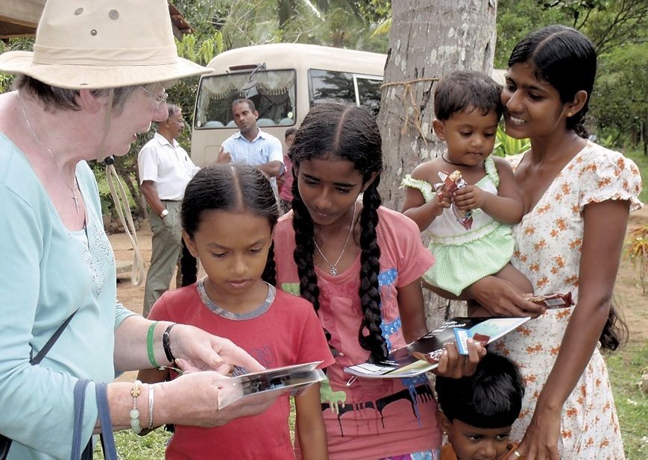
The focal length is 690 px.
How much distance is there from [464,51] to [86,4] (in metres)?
2.12

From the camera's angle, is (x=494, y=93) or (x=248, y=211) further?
(x=494, y=93)

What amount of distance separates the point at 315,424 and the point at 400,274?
558 mm

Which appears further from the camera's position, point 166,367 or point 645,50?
point 645,50

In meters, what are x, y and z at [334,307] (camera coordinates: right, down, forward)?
(0.03, 0.25, 2.26)

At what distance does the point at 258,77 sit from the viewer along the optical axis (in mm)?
11383

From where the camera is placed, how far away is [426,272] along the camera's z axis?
99.9 inches

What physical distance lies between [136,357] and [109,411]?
503 mm

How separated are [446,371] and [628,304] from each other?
7424mm

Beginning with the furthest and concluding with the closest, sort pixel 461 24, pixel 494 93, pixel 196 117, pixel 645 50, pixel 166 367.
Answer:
1. pixel 645 50
2. pixel 196 117
3. pixel 461 24
4. pixel 494 93
5. pixel 166 367

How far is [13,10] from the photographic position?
17.8 feet

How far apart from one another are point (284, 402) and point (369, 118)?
981 millimetres

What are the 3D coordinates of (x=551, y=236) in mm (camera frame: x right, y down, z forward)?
(741, 22, 2262)

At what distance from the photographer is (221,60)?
39.6 ft

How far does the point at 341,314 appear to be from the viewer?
2258mm

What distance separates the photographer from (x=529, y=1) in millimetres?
15148

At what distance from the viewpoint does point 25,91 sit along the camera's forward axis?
5.49ft

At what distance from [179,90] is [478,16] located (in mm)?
12273

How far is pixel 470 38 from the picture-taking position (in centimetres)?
335

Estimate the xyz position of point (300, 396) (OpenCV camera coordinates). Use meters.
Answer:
(-0.07, 0.50, 2.08)

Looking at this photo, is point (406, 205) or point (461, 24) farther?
point (461, 24)

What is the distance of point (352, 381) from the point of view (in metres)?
2.20

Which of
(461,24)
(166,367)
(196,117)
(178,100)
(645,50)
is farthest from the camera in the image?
(645,50)
